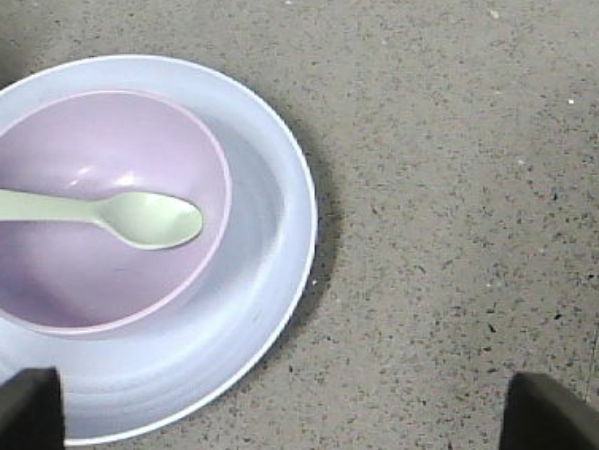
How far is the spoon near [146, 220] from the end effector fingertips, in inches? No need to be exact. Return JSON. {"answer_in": 12}
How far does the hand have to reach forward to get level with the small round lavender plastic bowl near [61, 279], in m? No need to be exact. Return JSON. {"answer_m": 0.27}
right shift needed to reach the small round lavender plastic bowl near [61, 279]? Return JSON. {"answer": false}
